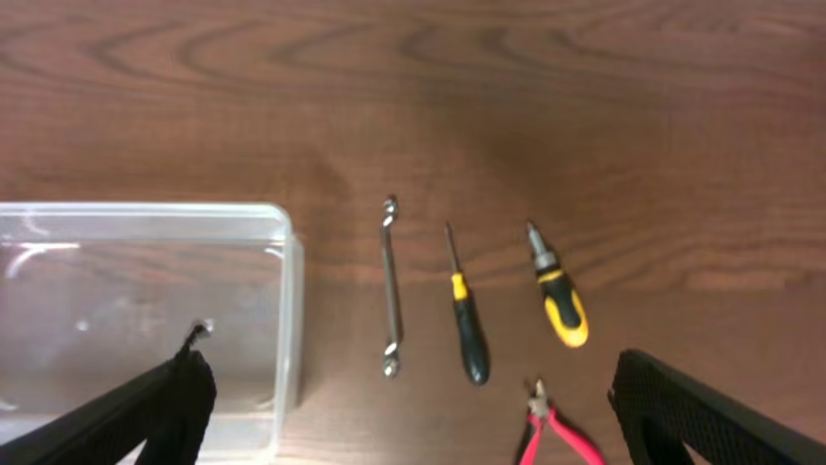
Work out how far left or right the pliers is from the claw. The left-right offset of the pliers with respect to the end effector is 117 millimetres right.
Along the approach vector, what's the offset from the TCP to the screwdriver at (x=563, y=305)? The along-axis distance from the fingertips to the screwdriver at (x=563, y=305) works out to 242 millimetres.
As seen by the hand camera, should the hand move up or down to line up on the pliers? In image space, the end effector points at the pliers after moving down.
What's the approach distance from the fingertips to the pliers? The along-axis distance from the fingertips to the pliers works out to 204 millimetres.
can u tell if the screwdriver at (x=563, y=305) is left or right of gripper Compared with the jaws, the screwdriver at (x=563, y=305) is off to the right.
